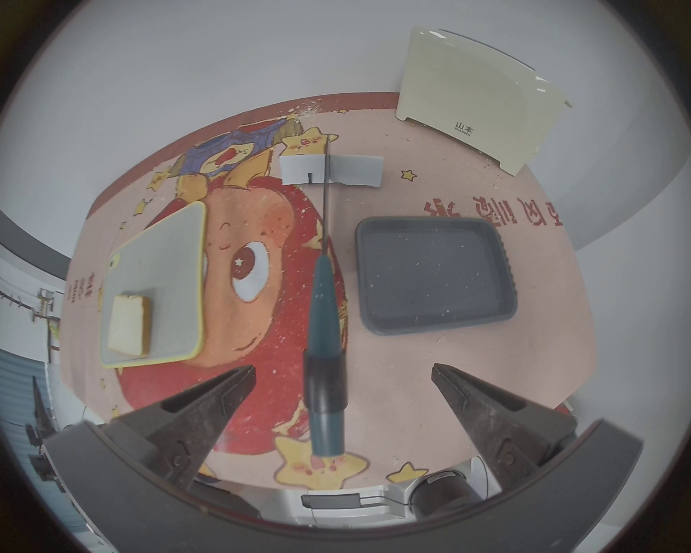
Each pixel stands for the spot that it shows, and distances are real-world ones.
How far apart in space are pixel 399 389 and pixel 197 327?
196 mm

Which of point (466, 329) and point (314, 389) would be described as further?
point (466, 329)

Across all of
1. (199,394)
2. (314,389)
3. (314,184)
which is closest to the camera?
(199,394)

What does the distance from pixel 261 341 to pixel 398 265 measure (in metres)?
0.141

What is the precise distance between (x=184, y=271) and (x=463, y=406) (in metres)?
0.266

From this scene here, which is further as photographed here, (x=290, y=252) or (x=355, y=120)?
(x=355, y=120)

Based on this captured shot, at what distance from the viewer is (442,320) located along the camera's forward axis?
14.6 centimetres

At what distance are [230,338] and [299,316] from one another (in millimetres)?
70

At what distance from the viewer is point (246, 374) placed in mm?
83

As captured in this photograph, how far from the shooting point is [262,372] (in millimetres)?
143

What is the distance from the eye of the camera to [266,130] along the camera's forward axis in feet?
0.822

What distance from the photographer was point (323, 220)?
185 mm

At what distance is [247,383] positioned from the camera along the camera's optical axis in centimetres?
8.3

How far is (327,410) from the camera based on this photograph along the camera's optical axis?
3.16 inches

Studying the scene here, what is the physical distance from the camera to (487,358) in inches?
5.53

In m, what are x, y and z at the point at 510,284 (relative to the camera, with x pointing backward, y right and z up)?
(-0.149, 0.165, -0.008)

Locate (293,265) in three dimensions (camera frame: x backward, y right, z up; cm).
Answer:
(-17.3, -4.8, 1.0)
